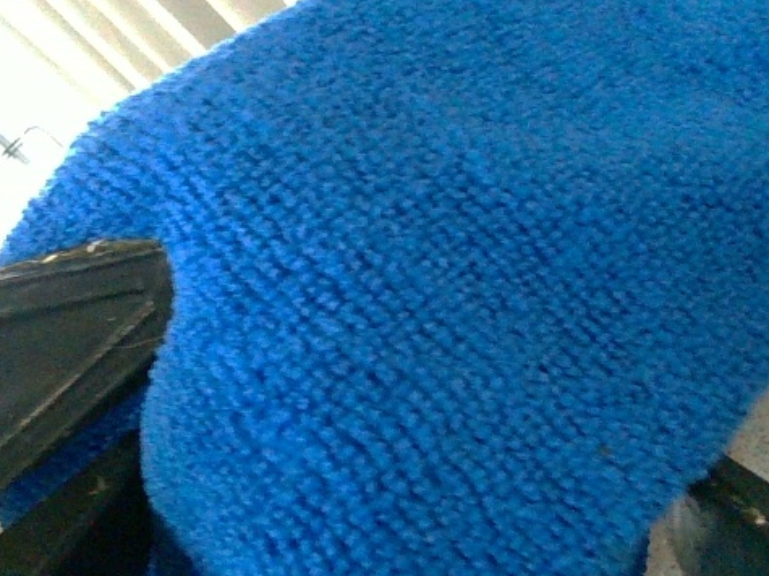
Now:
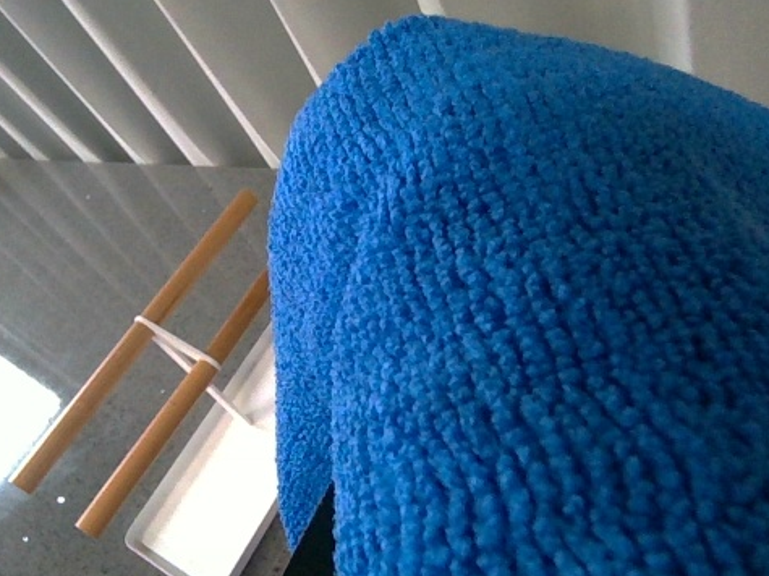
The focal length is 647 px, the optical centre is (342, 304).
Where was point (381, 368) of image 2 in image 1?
moved
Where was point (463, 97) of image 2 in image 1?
moved
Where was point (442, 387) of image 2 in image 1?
moved
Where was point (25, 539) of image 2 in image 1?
hidden
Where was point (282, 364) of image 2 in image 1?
moved
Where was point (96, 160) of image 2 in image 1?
hidden
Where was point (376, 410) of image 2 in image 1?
moved
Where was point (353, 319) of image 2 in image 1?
moved
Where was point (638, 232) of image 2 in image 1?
moved
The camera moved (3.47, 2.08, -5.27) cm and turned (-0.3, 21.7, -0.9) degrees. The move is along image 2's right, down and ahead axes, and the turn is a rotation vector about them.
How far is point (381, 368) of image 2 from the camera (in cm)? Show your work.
Same point in image 1: it moved, so can't triangulate
Depth ≈ 6.6 cm
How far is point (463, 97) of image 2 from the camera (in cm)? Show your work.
Same point in image 1: it moved, so can't triangulate
Depth ≈ 7.5 cm
